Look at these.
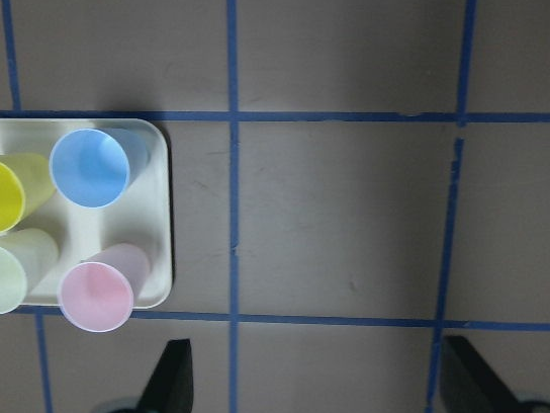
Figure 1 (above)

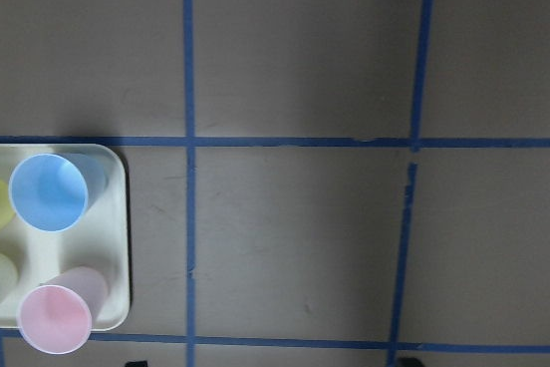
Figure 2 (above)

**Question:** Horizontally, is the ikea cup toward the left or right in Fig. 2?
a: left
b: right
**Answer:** a

